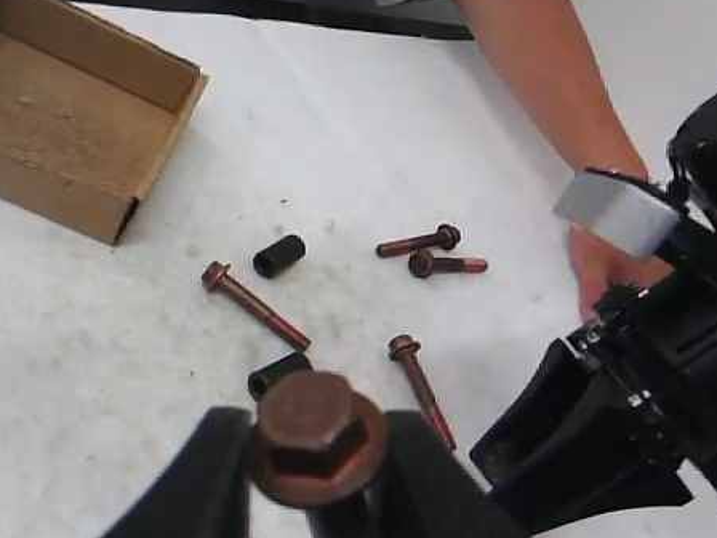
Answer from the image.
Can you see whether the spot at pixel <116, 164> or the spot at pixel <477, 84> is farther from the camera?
The spot at pixel <477, 84>.
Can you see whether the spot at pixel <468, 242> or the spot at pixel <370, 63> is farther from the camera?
The spot at pixel <370, 63>.
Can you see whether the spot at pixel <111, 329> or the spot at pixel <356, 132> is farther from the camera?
The spot at pixel <356, 132>.
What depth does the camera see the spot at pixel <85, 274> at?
411 millimetres.
